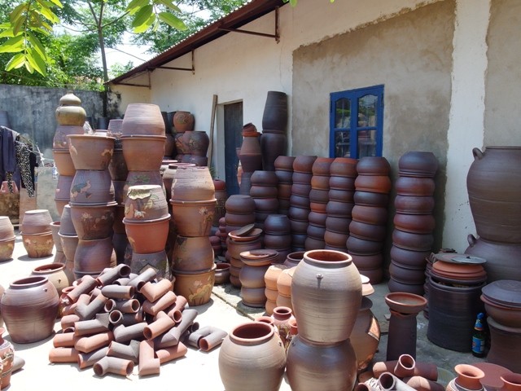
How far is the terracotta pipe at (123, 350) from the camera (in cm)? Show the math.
Edges: (107, 352), (138, 352)
Real span ≈ 24.0 cm
Apparent span = 138 − 107 = 31 px
Focal length ≈ 380 px
Distance from the camera = focal length × real span / apparent span = 380 × 24.0 / 31 = 294.2 cm
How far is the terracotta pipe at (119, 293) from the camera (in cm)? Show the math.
Edges: (101, 290), (134, 293)
Real span ≈ 28.1 cm
Apparent span = √((134 − 101)² + (293 − 290)²) = 33 px
Distance from the camera = focal length × real span / apparent span = 380 × 28.1 / 33 = 323.6 cm
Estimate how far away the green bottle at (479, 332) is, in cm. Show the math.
Edges: (479, 312), (479, 357)
Real span ≈ 34.3 cm
Apparent span = 357 − 312 = 45 px
Distance from the camera = focal length × real span / apparent span = 380 × 34.3 / 45 = 289.6 cm
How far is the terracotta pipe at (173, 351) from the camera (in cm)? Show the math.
Edges: (157, 358), (186, 347)
Real span ≈ 25.1 cm
Apparent span = √((186 − 157)² + (358 − 347)²) = 31 px
Distance from the camera = focal length × real span / apparent span = 380 × 25.1 / 31 = 307.7 cm
